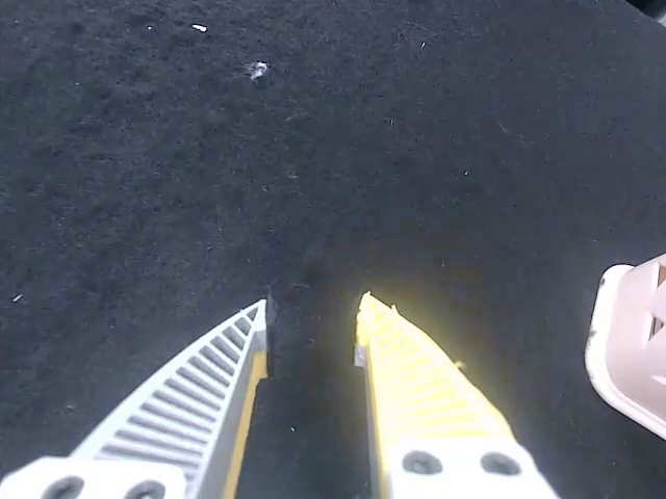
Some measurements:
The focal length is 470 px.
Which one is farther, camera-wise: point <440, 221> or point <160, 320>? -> point <440, 221>
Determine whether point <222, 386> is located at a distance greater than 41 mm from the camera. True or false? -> true
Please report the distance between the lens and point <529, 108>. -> 248 mm
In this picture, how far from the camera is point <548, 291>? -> 206 mm
